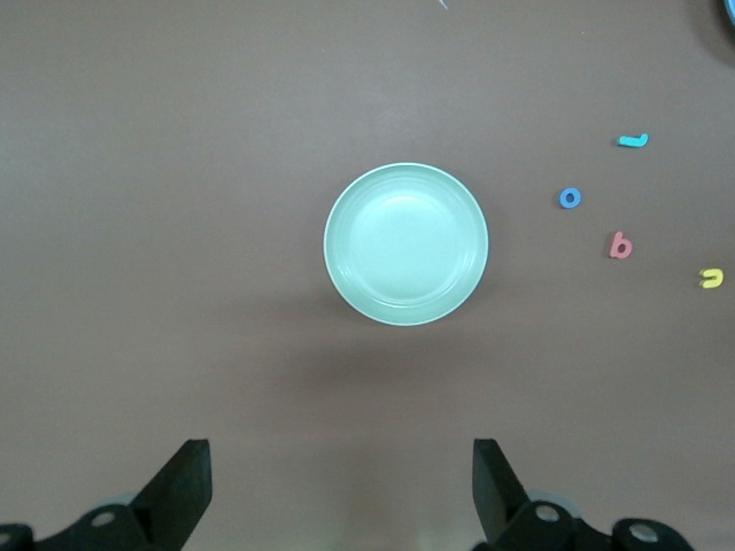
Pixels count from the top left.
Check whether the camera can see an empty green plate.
Yes.
